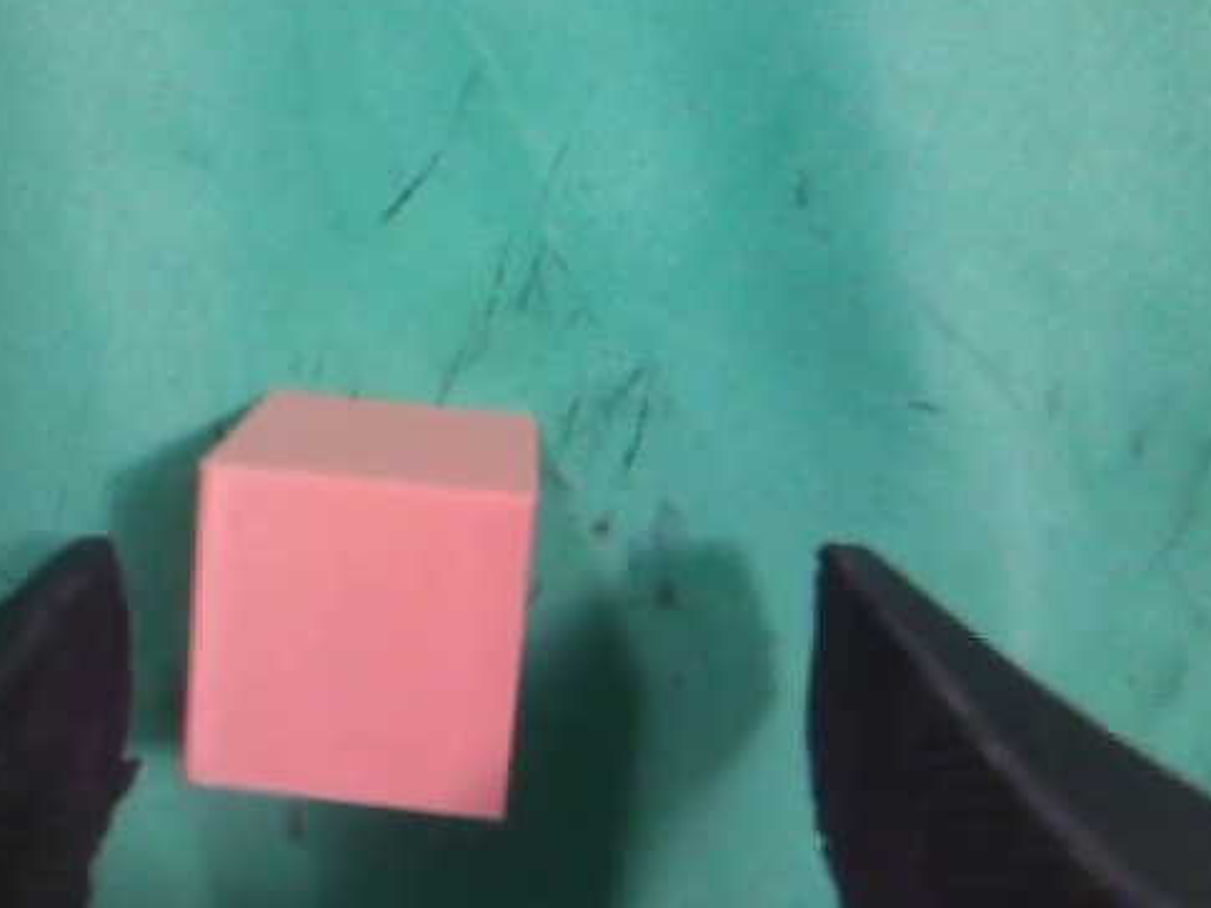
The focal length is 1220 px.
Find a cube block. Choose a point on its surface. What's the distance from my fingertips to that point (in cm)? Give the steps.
Where the fingertips would meet: pixel (461, 542), depth ≈ 12.1 cm
Cube block: pixel (366, 604), depth ≈ 11.5 cm
Forward = object depth − fingertip depth = 11.5 − 12.1 = -0.6 cm
Right of the fingertips ≈ -0.9 cm
Down from the fingertips ≈ 0.5 cm
Total distance = √(forward² + right² + down²) = √((-0.6)² + (-0.9)² + 0.5²) = 1.2 cm
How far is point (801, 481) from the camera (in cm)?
14.4
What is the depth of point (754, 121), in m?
0.139
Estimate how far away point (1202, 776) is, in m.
0.145
